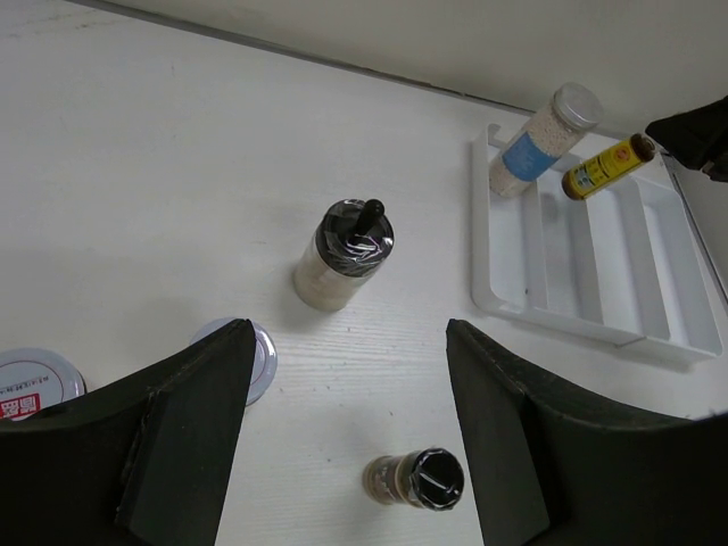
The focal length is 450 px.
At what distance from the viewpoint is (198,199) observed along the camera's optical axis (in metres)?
0.44

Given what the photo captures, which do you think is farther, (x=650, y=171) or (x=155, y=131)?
(x=650, y=171)

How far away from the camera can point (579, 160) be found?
0.64 metres

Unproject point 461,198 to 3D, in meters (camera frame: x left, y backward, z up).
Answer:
(-0.121, -0.570, 0.104)

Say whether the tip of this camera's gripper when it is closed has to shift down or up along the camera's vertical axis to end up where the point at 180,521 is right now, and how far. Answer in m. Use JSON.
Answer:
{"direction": "down", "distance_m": 0.034}

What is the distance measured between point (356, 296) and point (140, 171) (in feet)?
0.81

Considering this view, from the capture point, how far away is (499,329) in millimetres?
510

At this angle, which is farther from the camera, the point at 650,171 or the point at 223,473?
the point at 650,171

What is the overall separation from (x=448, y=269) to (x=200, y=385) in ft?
1.44

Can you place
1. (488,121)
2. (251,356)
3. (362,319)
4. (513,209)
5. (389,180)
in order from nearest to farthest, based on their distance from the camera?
(251,356) → (362,319) → (389,180) → (513,209) → (488,121)

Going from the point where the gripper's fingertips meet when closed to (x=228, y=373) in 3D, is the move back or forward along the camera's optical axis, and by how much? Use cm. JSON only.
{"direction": "back", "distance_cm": 2.9}

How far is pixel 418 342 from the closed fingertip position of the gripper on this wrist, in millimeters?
324

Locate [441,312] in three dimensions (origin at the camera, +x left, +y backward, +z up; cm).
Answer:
(-8.2, -49.0, -3.6)

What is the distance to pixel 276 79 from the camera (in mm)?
541

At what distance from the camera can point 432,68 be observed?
63.8 centimetres

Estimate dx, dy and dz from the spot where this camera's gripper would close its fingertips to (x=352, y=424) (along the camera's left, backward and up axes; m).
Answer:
(0.008, -0.257, -0.117)

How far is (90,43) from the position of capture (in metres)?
0.47

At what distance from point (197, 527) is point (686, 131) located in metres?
0.54

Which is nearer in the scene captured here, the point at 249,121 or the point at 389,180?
the point at 249,121

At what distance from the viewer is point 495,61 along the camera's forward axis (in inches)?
24.97

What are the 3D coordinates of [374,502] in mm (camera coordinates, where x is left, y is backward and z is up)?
(-7, -386, -194)

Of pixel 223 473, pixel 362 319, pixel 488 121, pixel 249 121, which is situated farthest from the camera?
pixel 488 121

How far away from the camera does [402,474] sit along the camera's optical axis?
1.057ft

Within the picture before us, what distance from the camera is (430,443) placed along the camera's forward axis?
426 millimetres

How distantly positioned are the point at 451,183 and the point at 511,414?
1.710 feet

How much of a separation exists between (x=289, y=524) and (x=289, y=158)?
14.33 inches

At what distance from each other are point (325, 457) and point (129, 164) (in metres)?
0.33
